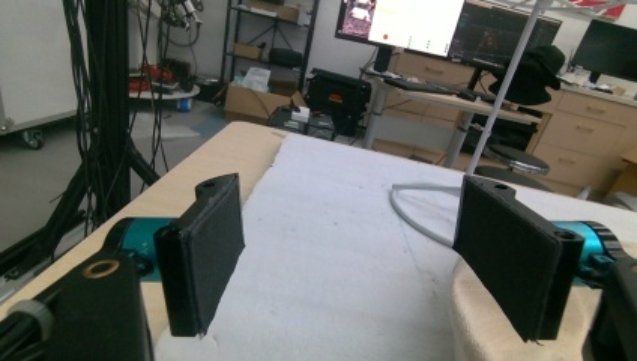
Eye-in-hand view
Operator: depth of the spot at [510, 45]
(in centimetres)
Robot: About 189.1 cm.
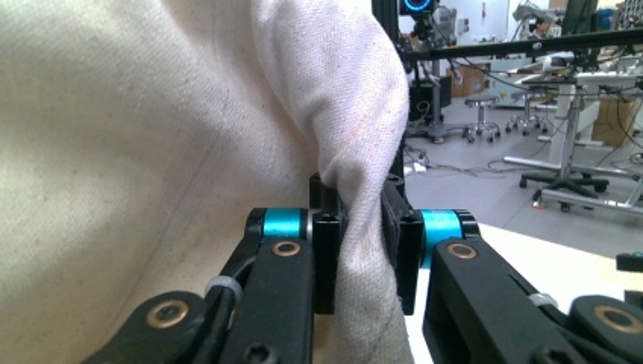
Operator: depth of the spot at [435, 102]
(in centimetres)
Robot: About 412.9 cm.
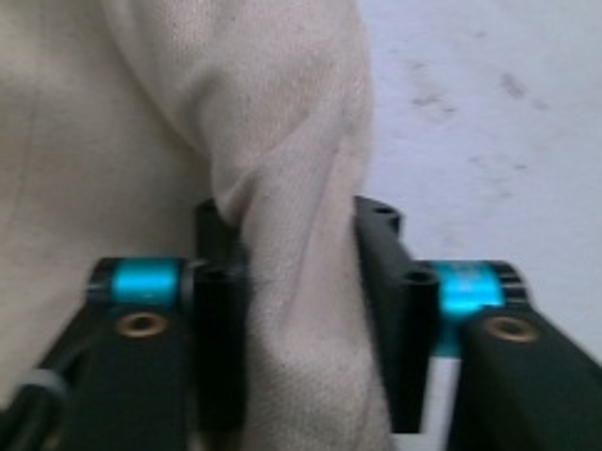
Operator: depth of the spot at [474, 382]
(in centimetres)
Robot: About 7.3 cm.
